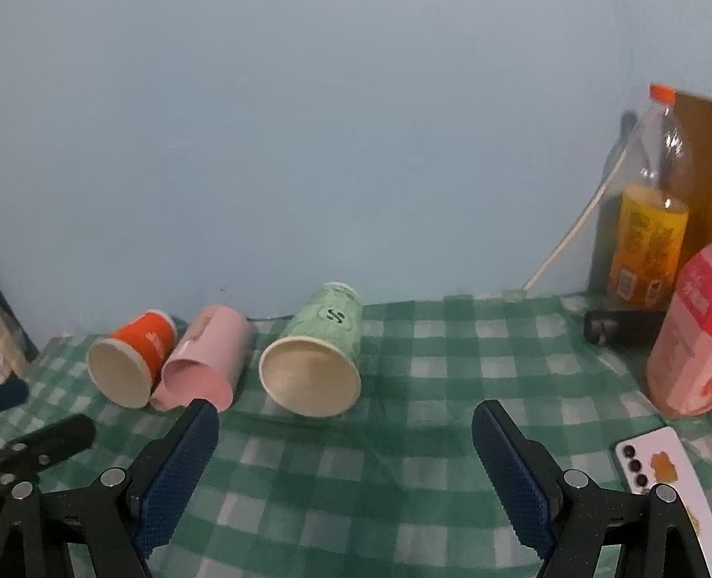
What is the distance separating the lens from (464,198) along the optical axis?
35.8cm

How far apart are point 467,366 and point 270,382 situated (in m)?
0.187

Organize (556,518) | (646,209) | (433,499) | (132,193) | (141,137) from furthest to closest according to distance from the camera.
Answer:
1. (132,193)
2. (141,137)
3. (646,209)
4. (433,499)
5. (556,518)

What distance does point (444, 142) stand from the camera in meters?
0.328

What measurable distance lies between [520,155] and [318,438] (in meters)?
0.337

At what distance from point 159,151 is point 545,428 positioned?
1.564 ft

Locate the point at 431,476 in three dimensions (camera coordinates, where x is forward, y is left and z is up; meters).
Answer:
(0.237, -0.058, -0.139)

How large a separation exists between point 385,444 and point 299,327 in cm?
11.9

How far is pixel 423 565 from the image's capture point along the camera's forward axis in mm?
178

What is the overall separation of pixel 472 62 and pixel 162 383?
45.5 cm

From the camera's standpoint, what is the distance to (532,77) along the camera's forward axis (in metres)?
0.280

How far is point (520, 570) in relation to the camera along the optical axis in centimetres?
15.8

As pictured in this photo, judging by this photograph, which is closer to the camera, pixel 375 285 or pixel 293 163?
pixel 293 163

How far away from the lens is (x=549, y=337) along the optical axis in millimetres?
341

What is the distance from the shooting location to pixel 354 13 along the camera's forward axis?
0.863ft

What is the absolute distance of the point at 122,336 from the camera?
325 millimetres

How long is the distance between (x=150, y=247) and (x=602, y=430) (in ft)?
1.757

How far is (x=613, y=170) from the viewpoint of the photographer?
1.033ft

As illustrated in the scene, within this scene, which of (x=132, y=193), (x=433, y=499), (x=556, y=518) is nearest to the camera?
(x=556, y=518)

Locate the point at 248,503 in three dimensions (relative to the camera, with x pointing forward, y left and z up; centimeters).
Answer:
(23.3, 8.3, -16.6)

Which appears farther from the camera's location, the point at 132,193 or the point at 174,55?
the point at 132,193

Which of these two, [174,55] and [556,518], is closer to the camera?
[556,518]

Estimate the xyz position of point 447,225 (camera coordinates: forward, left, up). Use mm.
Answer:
(376, -99, 70)
